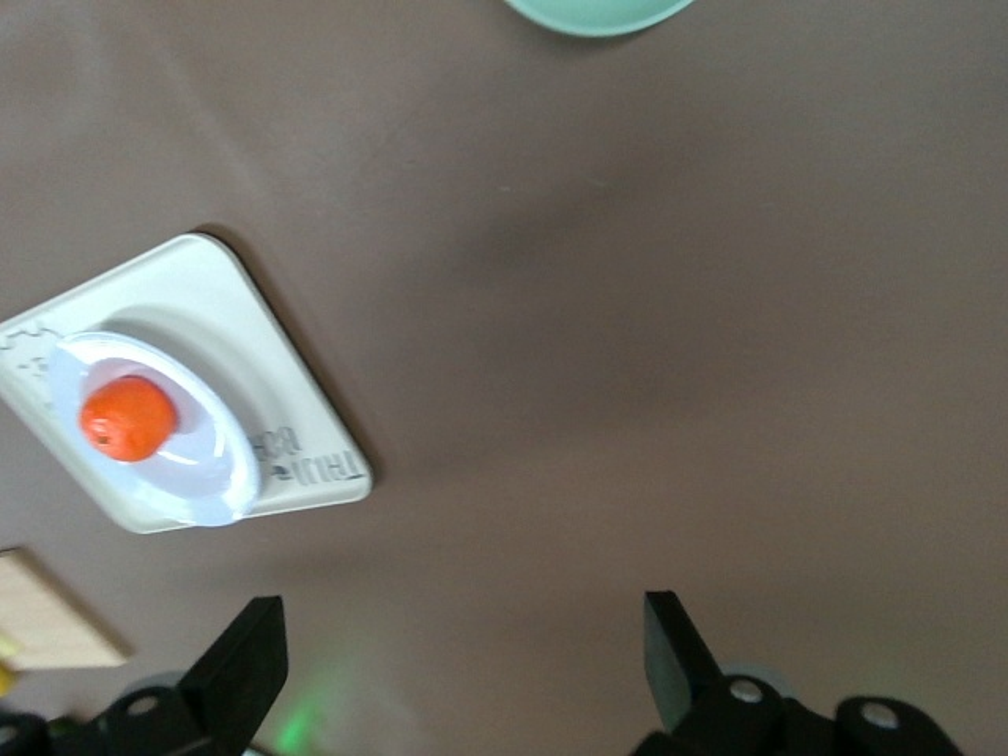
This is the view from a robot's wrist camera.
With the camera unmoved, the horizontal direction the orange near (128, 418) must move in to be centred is right.
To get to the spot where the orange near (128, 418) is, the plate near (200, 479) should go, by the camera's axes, 1.6 centimetres to the left, 7.0 centimetres up and 9.7 centimetres back.
